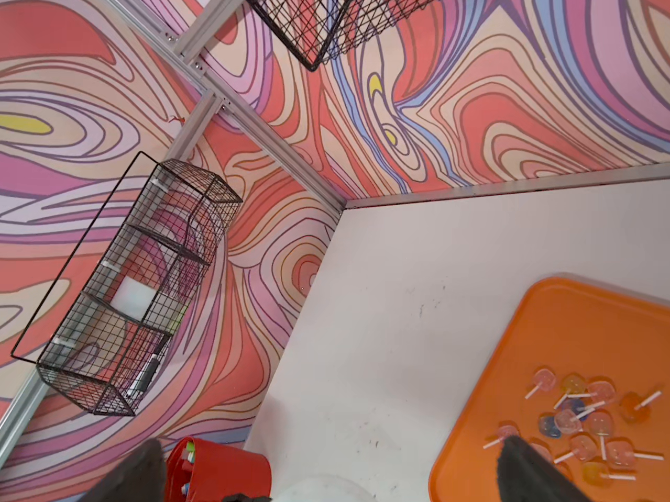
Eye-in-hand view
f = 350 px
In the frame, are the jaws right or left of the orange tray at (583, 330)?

left

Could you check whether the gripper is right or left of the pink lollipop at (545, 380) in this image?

left

